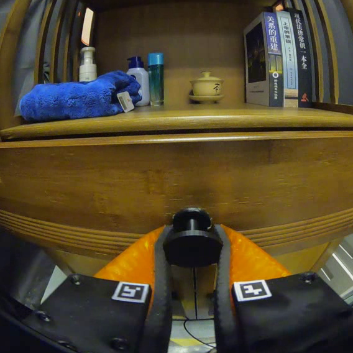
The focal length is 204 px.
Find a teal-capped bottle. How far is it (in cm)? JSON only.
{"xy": [156, 77], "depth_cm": 46.5}
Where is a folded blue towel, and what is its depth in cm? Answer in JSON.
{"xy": [77, 99], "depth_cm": 23.0}
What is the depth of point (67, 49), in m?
0.35
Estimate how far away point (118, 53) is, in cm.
51.5
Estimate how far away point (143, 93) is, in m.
0.47
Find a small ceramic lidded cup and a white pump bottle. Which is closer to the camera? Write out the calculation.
Small ceramic lidded cup: pixel (206, 86), depth ≈ 46.6 cm
White pump bottle: pixel (88, 64), depth ≈ 42.2 cm
Compare the depths: 42.2 < 46.6
Answer: white pump bottle
